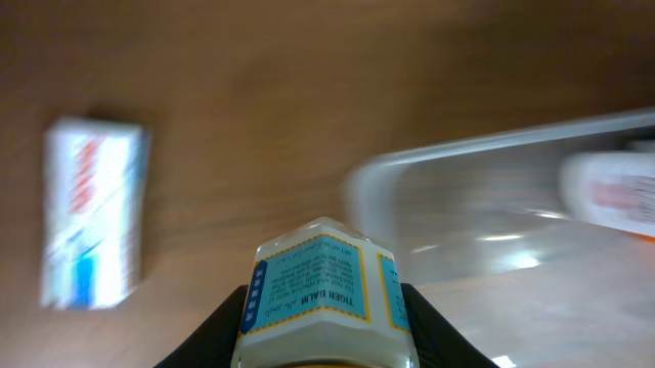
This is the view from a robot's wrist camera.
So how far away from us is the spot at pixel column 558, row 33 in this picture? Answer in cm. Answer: 29.7 cm
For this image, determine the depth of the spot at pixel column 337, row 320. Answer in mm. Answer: 66 mm
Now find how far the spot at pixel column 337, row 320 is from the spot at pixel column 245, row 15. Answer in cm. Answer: 26.0 cm
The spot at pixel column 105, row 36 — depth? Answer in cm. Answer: 24.7 cm
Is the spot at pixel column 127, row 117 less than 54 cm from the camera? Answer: yes
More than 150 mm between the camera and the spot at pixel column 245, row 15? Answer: yes
